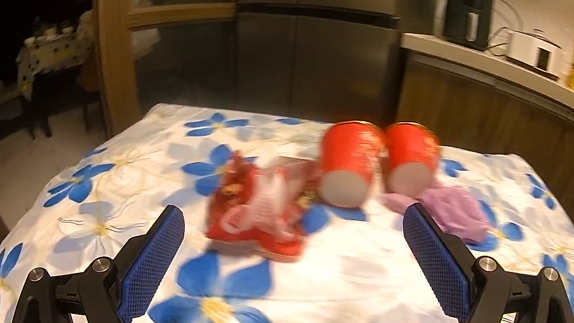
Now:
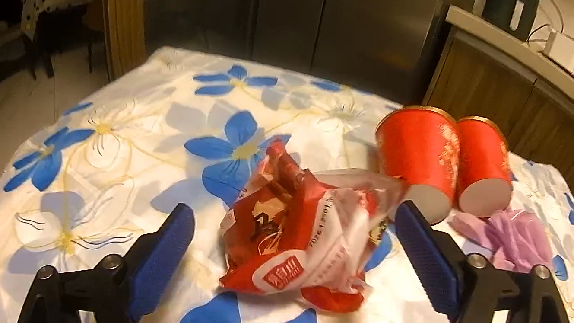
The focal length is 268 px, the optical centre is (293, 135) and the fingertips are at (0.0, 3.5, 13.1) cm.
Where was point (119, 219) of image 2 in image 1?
[139, 213]
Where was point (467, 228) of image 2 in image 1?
[396, 204]
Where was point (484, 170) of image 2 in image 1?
[404, 158]
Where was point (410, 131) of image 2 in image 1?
[336, 139]
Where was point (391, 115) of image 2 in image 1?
[327, 131]
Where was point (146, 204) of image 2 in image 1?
[156, 204]
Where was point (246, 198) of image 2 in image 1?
[220, 187]
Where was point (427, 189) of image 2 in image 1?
[344, 173]
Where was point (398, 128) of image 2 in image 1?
[329, 138]
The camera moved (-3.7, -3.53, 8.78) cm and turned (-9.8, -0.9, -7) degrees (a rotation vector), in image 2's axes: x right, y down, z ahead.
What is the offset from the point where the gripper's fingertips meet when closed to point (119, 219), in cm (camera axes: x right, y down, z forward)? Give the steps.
Same point in image 1: (139, 213)
Lens distortion: significant, but it mostly cancels in the depth
Corrected for the turn = (139, 213) rotated by (9.8, 0.9, 7) degrees = (143, 147)
Disparity in y = 147 - 219 = -72 px
Pixels from centre = 147 - 135 = 12 px
Depth = (focal length × move down - pixels from centre × move ahead) / disparity = (268 × (-3.53) - 12 × 8.78) / (-72) = (-946.04 - 105.36) / (-72) = -1051.4 / (-72) = 14.6 cm
Right of the camera ≈ -11.7 cm
Down from the camera ≈ 5.6 cm
Offset = (right, down, depth) - fingertips = (-11.7, 5.6, 14.6) - (0.0, 3.5, 13.1) = (-11.7, 2.1, 1.5) cm
Is that point where the fingertips would close? no
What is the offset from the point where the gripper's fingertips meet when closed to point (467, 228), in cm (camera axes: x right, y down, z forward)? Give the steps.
Same point in image 1: (396, 204)
Lens distortion: too large to triangulate
Depth ≈ 17.2 cm
Right of the camera ≈ 14.1 cm
Down from the camera ≈ 7.5 cm
Offset = (right, down, depth) - fingertips = (14.1, 7.5, 17.2) - (0.0, 3.5, 13.1) = (14.1, 4.0, 4.1) cm
Is that point where the fingertips would close? no
